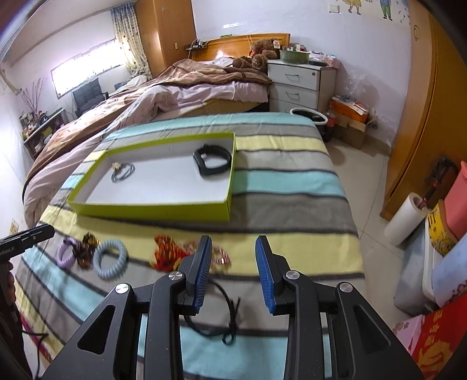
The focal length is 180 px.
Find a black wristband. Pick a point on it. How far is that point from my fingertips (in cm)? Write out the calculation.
Where the fingertips would meet: at (233, 246), depth ≈ 12.9 cm
Black wristband: at (218, 150), depth ≈ 27.6 cm
Forward = object depth - fingertip depth = 27.6 - 12.9 = 14.7 cm
Right of the fingertips ≈ -2.3 cm
Down from the fingertips ≈ -10.8 cm
Distance = √(forward² + right² + down²) = √(14.7² + (-2.3)² + (-10.8)²) = 18.4 cm
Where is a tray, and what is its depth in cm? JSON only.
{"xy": [166, 188], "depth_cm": 24.7}
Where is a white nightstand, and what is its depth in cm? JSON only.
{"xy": [307, 86], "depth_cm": 93.1}
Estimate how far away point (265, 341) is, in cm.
11.1
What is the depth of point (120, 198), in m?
0.24
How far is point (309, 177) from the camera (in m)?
0.23
